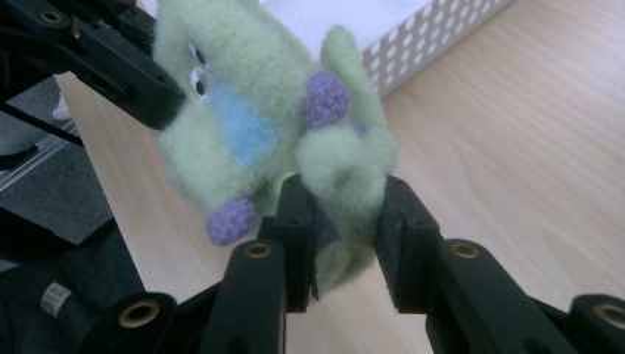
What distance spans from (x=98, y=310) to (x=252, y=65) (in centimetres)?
38.9

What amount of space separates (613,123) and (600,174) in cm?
4.2

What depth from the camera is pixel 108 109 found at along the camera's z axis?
330 mm

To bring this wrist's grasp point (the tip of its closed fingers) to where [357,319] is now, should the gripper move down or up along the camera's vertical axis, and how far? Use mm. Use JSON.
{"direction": "down", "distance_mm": 85}

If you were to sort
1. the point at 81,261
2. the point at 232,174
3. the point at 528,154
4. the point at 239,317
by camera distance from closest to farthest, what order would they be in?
the point at 239,317, the point at 232,174, the point at 528,154, the point at 81,261

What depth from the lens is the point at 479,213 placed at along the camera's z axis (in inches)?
8.56

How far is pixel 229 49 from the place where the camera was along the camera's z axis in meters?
0.082

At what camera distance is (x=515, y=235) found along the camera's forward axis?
0.681ft

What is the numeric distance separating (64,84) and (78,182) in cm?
94.5

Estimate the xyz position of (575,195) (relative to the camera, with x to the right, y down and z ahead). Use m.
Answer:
(0.174, 0.012, 0.209)

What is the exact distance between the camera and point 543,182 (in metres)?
0.217

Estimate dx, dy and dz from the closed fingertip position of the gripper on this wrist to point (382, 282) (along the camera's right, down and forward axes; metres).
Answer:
(0.039, 0.062, 0.103)

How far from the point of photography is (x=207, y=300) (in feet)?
0.206

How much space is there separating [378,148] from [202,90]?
0.181 feet

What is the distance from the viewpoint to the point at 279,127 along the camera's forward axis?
3.32 inches

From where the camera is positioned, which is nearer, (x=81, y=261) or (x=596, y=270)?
(x=596, y=270)

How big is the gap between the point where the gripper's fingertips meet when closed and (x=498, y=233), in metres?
0.154

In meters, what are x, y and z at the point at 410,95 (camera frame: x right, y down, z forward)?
(0.082, -0.068, 0.263)

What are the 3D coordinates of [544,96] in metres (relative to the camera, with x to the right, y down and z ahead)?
(0.175, -0.061, 0.238)

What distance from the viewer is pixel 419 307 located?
0.077 m

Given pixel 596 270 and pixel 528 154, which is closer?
pixel 596 270

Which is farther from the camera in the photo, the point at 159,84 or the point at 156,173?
the point at 156,173

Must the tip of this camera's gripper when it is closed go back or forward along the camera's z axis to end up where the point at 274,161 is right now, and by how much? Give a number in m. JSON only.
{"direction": "back", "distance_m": 0.024}

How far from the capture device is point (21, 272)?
1.307ft

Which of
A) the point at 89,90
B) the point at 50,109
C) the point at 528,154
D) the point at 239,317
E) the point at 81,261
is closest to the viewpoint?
the point at 239,317

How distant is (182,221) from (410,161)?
191 millimetres

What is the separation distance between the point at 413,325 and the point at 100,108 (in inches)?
13.99
